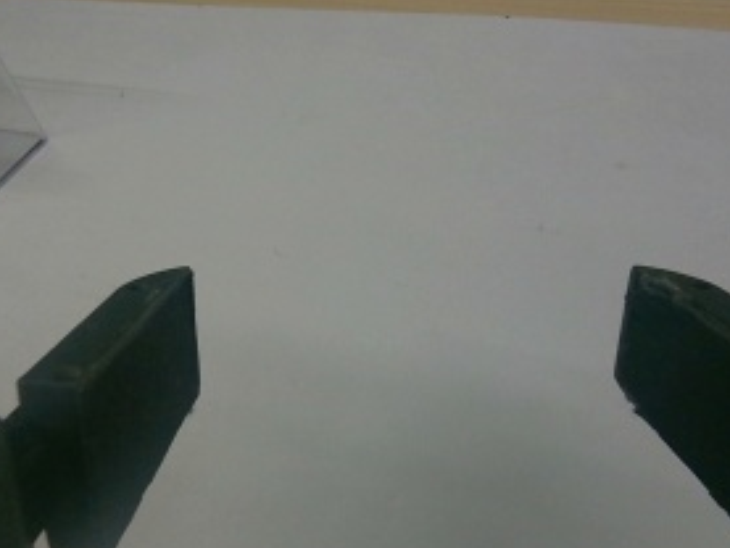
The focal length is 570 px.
is pixel <148, 388> more distant from the lens than pixel <230, 306>
no
how much farther is pixel <119, 30> compared to pixel <249, 493>
Round it.
20 centimeters
Can you tell me whether pixel <227, 11> or pixel <502, 364> is closer to the camera?
pixel <502, 364>
